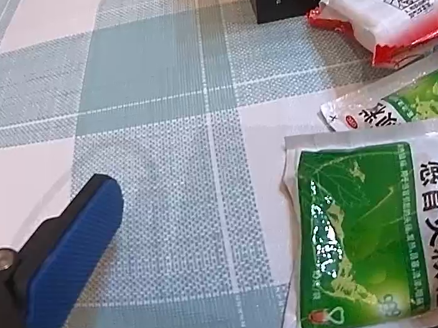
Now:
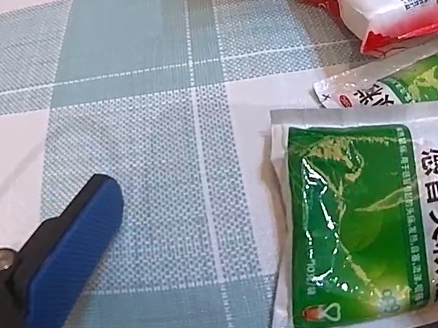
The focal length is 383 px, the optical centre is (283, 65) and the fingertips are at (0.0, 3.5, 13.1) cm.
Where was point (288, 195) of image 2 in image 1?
[298, 212]
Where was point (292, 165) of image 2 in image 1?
[301, 184]
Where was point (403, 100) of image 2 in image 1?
[405, 118]
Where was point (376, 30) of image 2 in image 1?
[383, 43]
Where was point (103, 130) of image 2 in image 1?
[125, 156]
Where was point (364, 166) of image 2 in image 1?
[366, 180]
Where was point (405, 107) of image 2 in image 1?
[408, 126]
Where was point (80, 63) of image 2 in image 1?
[101, 93]
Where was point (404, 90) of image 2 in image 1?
[406, 107]
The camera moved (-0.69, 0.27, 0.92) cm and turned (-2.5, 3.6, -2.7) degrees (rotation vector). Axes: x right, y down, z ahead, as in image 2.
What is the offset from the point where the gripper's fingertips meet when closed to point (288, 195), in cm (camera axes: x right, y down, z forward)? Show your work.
In image 1: (298, 212)
Lens distortion: small
With the camera's turn undone = (298, 212) rotated by (2.5, -3.6, 2.7) degrees = (267, 193)
Disparity in x = 267 - 288 = -21 px
Pixels from centre = 267 - 283 = -16 px
Depth = (focal length * move right - pixels from centre * move ahead) / disparity = (383 * (-0.69) - (-16) * 0.92) / (-21) = (-264.27 - (-14.72)) / (-21) = -249.55 / (-21) = 11.9 cm
Right of the camera: about 0.2 cm
Down from the camera: about 4.2 cm
From the fingertips = (right, down, depth) - fingertips = (0.2, 4.2, 11.9) - (0.0, 3.5, 13.1) = (0.2, 0.7, -1.2) cm
Between the fingers? yes
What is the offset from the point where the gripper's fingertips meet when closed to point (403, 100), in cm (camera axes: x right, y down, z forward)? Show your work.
In image 1: (405, 118)
Lens distortion: small
With the camera's turn undone = (405, 118) rotated by (2.5, -3.6, 2.7) degrees = (376, 105)
Disparity in x = 376 - 403 = -27 px
Pixels from centre = 376 - 283 = 93 px
Depth = (focal length * move right - pixels from centre * move ahead) / disparity = (383 * (-0.69) - 93 * 0.92) / (-27) = (-264.27 - 85.56) / (-27) = -349.83 / (-27) = 13.0 cm
Right of the camera = (x - centre x) * depth / focal length = (403 - 283) * 13.0 / 383 = 4.1 cm
Down from the camera = (y - centre y) * depth / focal length = (100 - 65) * 13.0 / 383 = 1.2 cm
From the fingertips = (right, down, depth) - fingertips = (4.1, 1.2, 13.0) - (0.0, 3.5, 13.1) = (4.1, -2.3, -0.1) cm
Between the fingers? no
